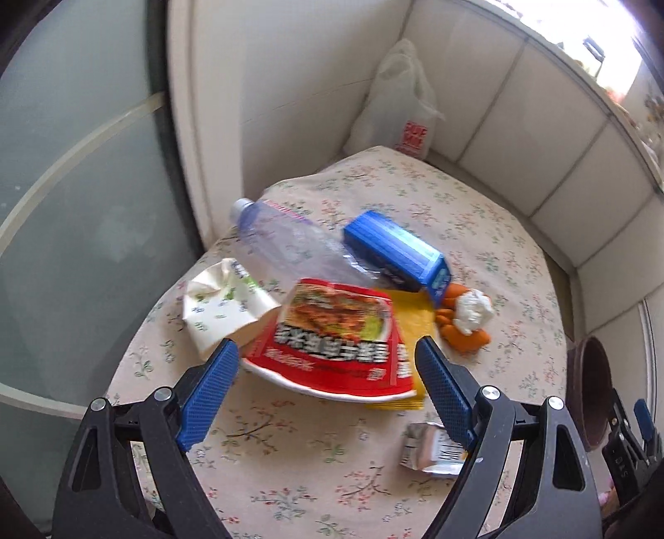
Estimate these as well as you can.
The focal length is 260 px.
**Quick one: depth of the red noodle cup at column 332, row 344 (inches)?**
7.1 inches.

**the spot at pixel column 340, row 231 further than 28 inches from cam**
No.

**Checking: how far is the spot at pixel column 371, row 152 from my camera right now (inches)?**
17.8 inches.

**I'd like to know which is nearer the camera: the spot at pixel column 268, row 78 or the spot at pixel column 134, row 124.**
The spot at pixel column 134, row 124.

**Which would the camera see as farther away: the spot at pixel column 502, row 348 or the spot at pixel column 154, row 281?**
The spot at pixel column 502, row 348.

